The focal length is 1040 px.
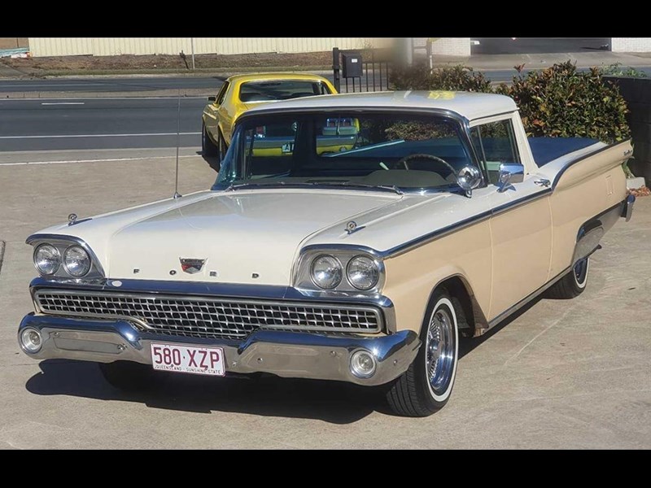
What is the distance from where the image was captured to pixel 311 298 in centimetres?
473

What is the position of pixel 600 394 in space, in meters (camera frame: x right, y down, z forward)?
(1.46, 0.80, 5.50)

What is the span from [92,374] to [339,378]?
2131 millimetres

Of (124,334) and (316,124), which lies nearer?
(124,334)

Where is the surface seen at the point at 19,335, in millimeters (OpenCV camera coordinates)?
(-1577, 473, 5363)

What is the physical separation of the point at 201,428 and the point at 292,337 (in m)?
0.83

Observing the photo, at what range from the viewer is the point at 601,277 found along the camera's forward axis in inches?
324

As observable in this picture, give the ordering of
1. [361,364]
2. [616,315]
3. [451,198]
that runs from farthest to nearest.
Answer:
[616,315] > [451,198] > [361,364]

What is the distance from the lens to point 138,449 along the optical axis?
4.94 meters

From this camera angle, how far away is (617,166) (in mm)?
8078

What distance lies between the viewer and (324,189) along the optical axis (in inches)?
235

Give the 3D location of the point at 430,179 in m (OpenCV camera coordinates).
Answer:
(0.59, -0.37, 5.89)

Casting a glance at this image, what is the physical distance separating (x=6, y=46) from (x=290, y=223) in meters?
45.5

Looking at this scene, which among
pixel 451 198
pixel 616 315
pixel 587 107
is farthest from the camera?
pixel 587 107

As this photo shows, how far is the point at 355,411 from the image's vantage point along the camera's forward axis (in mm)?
5363

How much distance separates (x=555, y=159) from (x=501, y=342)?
4.71 ft

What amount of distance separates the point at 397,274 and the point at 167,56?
137 feet

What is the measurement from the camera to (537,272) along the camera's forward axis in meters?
6.46

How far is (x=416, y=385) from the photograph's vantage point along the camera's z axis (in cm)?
507

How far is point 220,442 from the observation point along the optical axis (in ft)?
16.3

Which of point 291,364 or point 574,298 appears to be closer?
point 291,364

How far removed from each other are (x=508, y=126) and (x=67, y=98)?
901 inches
